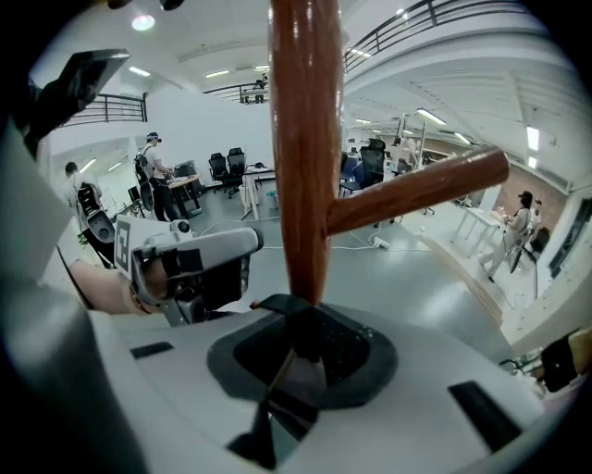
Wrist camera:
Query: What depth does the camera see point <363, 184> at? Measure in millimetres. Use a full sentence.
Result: The estimated depth of point <363, 184> from the camera is 1973 mm.
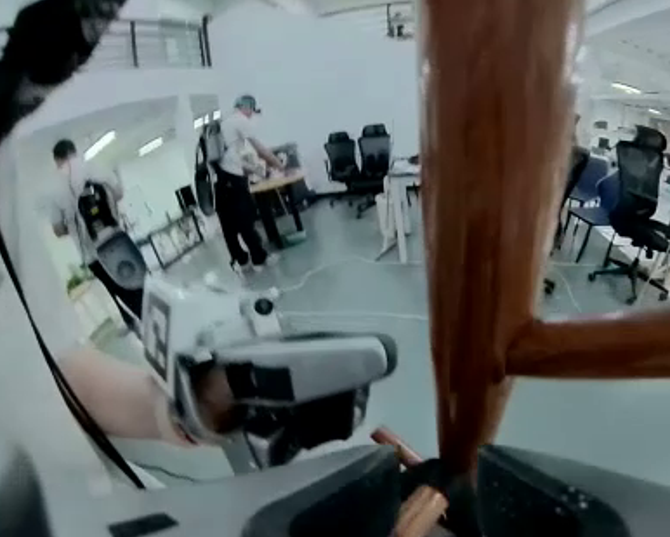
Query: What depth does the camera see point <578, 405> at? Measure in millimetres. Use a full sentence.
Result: The estimated depth of point <578, 405> from the camera is 747 mm.
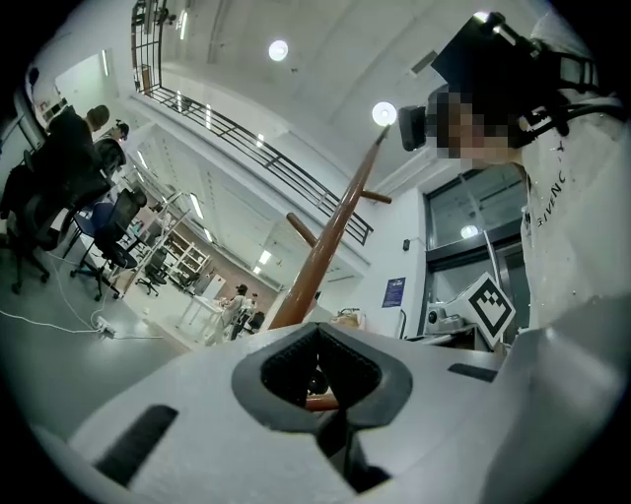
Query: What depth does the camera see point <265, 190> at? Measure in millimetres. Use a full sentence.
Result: The estimated depth of point <265, 190> from the camera is 2334 mm.
